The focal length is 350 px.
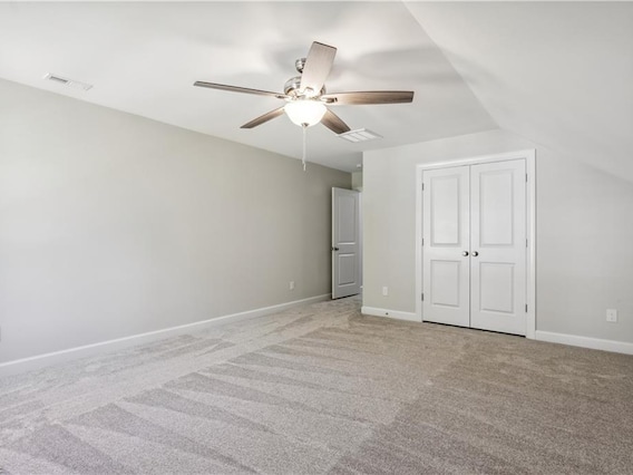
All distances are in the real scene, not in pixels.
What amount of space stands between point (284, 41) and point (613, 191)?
3.47 metres

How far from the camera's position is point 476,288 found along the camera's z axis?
4236 millimetres

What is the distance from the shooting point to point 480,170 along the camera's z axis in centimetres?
418

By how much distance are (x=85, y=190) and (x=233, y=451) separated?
9.12 feet

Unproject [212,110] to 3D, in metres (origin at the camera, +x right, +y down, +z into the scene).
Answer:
(-1.04, -1.27, 3.51)

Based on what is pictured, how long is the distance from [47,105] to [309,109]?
247 cm

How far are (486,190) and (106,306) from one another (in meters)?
4.36

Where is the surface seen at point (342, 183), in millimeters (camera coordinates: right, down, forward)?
(505, -1033, 6650)

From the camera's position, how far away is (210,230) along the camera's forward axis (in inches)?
174

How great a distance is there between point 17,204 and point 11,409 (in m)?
1.60

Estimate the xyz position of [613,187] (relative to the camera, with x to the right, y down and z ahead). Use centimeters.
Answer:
(295, -49, 342)

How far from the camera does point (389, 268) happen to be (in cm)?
494

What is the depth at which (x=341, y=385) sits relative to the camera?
8.65 ft

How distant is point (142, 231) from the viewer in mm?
3742

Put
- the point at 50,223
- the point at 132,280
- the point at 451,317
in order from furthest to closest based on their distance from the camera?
the point at 451,317 → the point at 132,280 → the point at 50,223

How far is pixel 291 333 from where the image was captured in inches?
160

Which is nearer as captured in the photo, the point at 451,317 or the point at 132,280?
the point at 132,280

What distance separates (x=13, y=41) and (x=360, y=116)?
8.97 ft

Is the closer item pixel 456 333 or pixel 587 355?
pixel 587 355

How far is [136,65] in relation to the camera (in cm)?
256

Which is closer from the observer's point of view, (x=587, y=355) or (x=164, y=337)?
(x=587, y=355)

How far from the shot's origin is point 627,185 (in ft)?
11.0

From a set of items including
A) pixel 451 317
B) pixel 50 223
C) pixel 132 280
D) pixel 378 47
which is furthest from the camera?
pixel 451 317
